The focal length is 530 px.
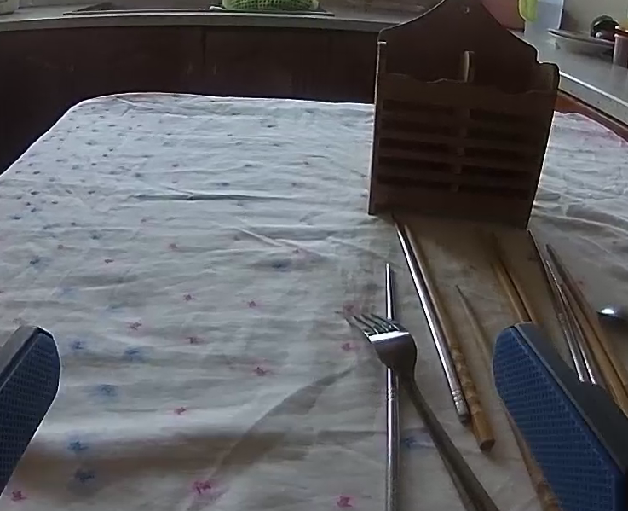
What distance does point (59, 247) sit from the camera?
39.6 centimetres

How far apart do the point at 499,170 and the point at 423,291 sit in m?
0.152

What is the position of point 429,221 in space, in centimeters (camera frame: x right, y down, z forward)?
(10.3, -2.9, 47.7)

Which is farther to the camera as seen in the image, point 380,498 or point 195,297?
point 195,297

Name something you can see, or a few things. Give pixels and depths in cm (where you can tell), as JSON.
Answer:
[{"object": "brown wooden utensil holder", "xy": [463, 124], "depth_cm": 43.5}, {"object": "metal spoon", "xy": [622, 317], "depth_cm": 32.0}, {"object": "floral tablecloth", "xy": [143, 277], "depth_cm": 37.8}, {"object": "metal fork", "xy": [420, 414]}]

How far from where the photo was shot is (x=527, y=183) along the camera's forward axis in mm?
455

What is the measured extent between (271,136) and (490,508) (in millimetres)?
509

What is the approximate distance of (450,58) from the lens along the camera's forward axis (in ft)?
1.518

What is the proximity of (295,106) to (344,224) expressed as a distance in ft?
1.141

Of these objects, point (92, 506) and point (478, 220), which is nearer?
point (92, 506)

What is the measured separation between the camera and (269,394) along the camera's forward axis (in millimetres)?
290

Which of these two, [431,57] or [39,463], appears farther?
[431,57]

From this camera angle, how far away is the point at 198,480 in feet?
0.776

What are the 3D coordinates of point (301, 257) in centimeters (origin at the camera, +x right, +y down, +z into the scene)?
(-1.0, 0.1, 41.1)

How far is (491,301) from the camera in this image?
14.84 inches

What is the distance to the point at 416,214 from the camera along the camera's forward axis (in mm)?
486

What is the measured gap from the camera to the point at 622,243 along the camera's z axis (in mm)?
419

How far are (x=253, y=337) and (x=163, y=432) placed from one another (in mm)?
92
